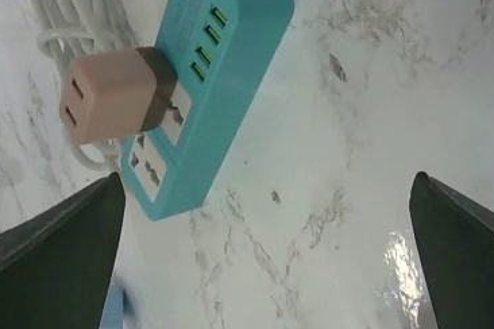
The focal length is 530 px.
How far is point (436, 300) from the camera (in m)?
0.13
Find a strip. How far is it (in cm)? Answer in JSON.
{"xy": [227, 85], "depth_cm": 24.3}
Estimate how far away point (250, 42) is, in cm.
22.8
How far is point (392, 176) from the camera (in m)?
0.21
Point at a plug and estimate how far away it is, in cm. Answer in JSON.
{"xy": [107, 99], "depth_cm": 23.5}
